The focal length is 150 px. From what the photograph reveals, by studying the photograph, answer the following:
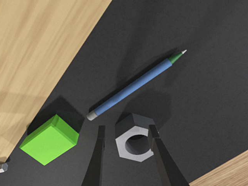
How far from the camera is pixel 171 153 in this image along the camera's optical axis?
18.0 cm

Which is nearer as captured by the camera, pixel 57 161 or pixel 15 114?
pixel 15 114

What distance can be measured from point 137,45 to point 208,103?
0.294ft

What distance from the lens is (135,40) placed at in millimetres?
122

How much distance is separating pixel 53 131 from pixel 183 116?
0.12m

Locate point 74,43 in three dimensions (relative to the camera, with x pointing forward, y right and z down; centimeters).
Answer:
(11.6, -3.9, -3.8)

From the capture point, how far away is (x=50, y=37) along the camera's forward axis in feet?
0.37

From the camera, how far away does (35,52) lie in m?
0.12

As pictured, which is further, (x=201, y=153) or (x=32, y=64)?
(x=201, y=153)

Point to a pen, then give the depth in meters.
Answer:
(134, 85), 0.132 meters

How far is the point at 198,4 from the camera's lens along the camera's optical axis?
0.12 meters

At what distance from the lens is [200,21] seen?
12.1cm

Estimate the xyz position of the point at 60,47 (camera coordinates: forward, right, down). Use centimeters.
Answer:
(11.6, -5.0, -3.6)

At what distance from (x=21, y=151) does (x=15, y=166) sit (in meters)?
0.03

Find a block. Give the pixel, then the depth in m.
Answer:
(50,140), 0.137 m

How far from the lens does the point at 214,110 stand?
0.520ft

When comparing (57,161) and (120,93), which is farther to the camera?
(57,161)

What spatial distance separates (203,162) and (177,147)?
4.2 centimetres

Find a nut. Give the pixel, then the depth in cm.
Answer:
[130, 129], 13.4 cm

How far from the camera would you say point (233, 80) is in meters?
0.15
